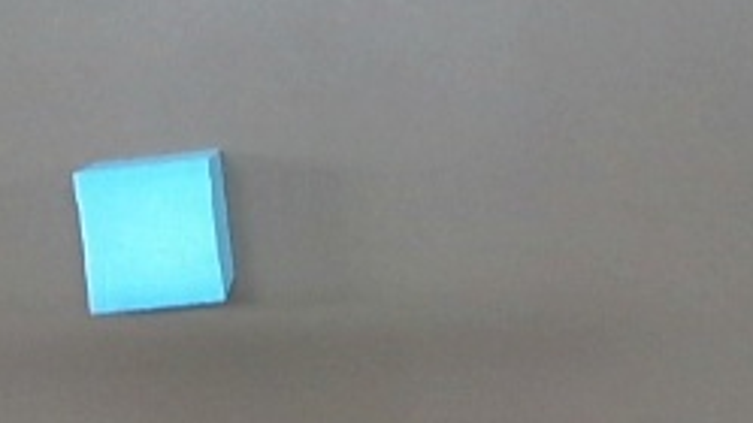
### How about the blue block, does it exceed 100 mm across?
nope

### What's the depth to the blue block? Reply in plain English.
It's roughly 494 mm from the lens.

